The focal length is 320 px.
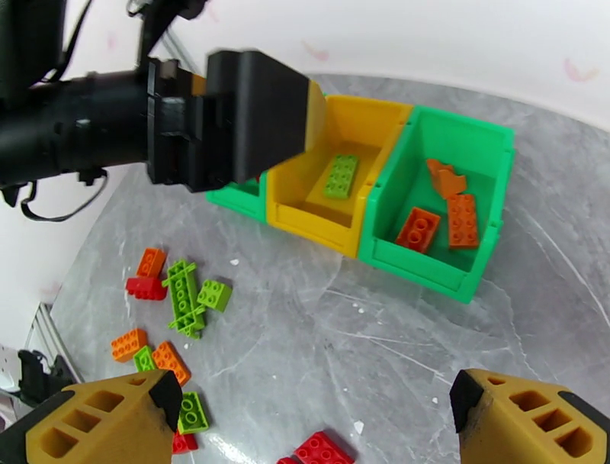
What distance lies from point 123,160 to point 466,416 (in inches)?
7.48

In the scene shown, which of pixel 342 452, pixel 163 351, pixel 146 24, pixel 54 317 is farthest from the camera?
pixel 54 317

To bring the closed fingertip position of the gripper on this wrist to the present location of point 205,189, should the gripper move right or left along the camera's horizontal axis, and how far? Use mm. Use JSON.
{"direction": "left", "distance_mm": 49}

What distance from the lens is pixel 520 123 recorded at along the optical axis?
0.365 metres

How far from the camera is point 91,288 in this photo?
1.601 ft

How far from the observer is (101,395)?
67 millimetres

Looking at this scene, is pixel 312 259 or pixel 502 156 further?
pixel 312 259

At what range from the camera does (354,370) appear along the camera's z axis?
0.292m

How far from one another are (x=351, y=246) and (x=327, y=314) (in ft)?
0.253

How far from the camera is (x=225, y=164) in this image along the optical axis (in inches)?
5.36

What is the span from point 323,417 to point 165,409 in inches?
9.45

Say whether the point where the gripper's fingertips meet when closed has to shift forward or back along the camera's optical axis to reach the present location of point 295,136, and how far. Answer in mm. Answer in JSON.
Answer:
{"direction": "forward", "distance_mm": 55}

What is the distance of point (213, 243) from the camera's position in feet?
1.417

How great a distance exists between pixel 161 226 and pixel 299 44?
0.431 meters

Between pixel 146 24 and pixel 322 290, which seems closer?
pixel 146 24

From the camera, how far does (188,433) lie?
0.294m

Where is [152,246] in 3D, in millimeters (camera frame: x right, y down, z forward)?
(-260, 21, 475)

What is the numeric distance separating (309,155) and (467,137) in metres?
0.191

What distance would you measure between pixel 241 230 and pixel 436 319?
0.273 metres

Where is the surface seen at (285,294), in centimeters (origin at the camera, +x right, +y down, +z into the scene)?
(-3.1, 6.8, 35.9)

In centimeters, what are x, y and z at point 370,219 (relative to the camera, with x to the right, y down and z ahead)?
(5.3, -1.4, 29.4)

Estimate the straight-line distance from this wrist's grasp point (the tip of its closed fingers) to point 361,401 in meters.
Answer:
0.220

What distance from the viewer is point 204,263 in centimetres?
42.1

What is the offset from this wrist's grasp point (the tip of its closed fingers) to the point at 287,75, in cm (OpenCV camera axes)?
(-1.4, -11.9, 4.0)

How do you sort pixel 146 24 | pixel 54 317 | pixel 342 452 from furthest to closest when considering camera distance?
pixel 54 317, pixel 342 452, pixel 146 24

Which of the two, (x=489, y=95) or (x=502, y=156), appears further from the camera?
(x=489, y=95)

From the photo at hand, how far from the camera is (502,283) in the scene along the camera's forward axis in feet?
0.924
